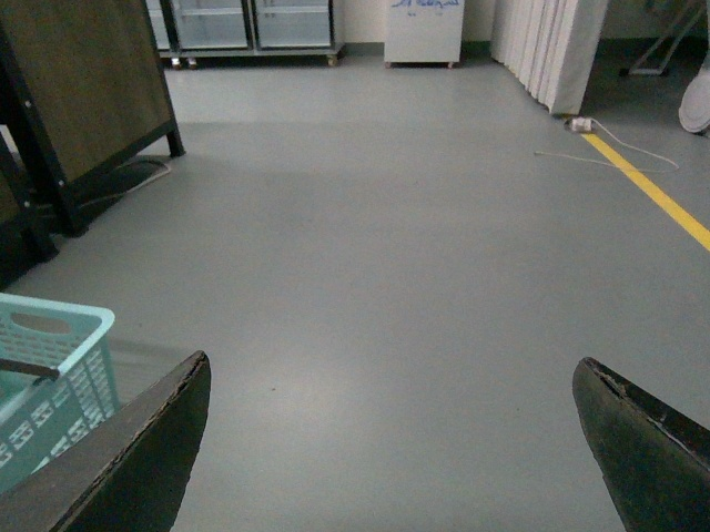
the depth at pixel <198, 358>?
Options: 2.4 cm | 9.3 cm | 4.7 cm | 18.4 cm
9.3 cm
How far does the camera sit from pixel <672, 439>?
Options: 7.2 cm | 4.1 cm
7.2 cm
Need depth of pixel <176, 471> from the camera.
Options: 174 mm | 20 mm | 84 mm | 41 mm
84 mm
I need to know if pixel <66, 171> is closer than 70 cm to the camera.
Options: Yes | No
No
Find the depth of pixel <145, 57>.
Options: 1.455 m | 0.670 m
1.455 m
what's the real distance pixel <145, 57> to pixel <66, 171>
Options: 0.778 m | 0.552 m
0.552 m
